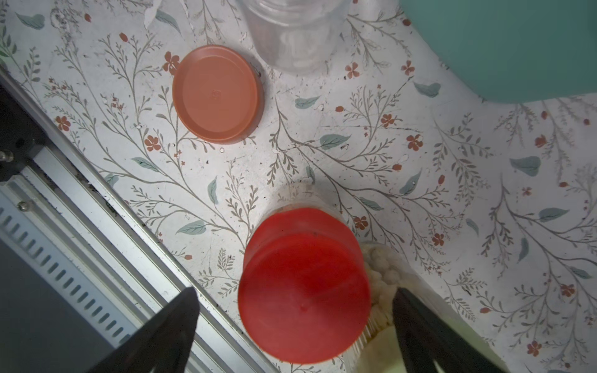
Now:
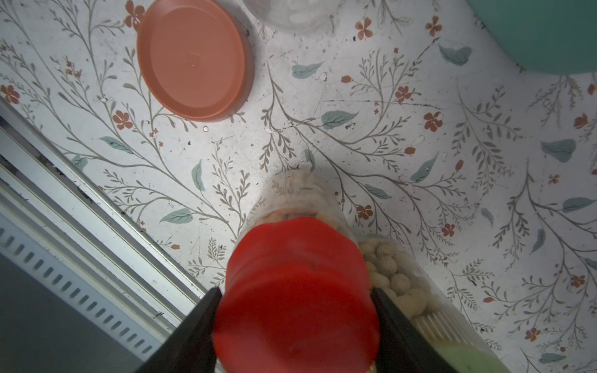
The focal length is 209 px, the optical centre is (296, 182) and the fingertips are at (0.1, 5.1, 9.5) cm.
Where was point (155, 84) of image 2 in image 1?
[184, 113]
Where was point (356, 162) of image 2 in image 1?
[350, 177]
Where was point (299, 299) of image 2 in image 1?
[306, 258]
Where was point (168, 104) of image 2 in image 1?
[193, 129]
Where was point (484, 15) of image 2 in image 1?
[446, 59]
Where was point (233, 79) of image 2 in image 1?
[248, 110]
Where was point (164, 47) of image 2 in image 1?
[194, 85]
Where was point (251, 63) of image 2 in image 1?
[262, 97]
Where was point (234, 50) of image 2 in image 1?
[249, 87]
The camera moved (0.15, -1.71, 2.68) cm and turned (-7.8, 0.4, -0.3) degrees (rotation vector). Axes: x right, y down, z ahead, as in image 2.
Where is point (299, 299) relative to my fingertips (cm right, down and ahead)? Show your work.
Same point in image 1: (306, 258)
Lens distortion: small
Without the rotation = (306, 258) rotated by (7.8, -0.4, 0.3) degrees = (304, 227)
Disparity in y = 227 − 299 = -72 px
Pixels from centre = 227 − 182 = 45 px
Depth = (focal length × move down − pixels from centre × move ahead) / disparity = (209 × (-1.71) − 45 × 2.68) / (-72) = (-357.39 − 120.6) / (-72) = -477.99 / (-72) = 6.6 cm
Right of the camera ≈ 0.1 cm
Down from the camera ≈ 3.5 cm
Offset = (right, down, depth) − fingertips = (0.1, 3.5, 6.6) − (0.1, 5.1, 9.5) = (0.0, -1.6, -2.9) cm
Is that point where the fingertips would close? no
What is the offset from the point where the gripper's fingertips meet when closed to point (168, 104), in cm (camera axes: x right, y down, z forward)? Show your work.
Same point in image 1: (193, 129)
Lens distortion: small
Without the rotation = (193, 129) rotated by (7.8, -0.4, 0.3) degrees = (187, 97)
Disparity in x = 187 − 168 = 19 px
Pixels from centre = 187 − 296 = -109 px
Depth = (focal length × move right − pixels from centre × move ahead) / disparity = (209 × 0.15 − (-109) × 2.68) / 19 = (31.35 − (-292.12)) / 19 = 323.47 / 19 = 17.0 cm
Right of the camera ≈ -10.5 cm
Down from the camera ≈ -6.0 cm
Offset = (right, down, depth) − fingertips = (-10.5, -6.0, 17.0) − (0.1, 5.1, 9.5) = (-10.6, -11.1, 7.5) cm
Is that point where the fingertips would close? no
